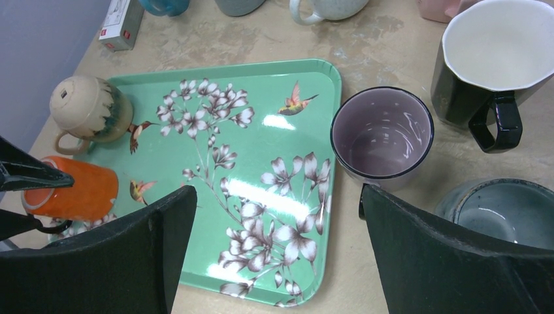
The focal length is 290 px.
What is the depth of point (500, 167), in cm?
28.9
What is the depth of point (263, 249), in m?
0.341
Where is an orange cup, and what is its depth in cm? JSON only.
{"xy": [80, 202], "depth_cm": 40.1}
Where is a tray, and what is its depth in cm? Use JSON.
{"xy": [237, 145], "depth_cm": 39.4}
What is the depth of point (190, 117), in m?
0.437
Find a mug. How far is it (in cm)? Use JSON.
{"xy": [91, 108], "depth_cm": 41.1}
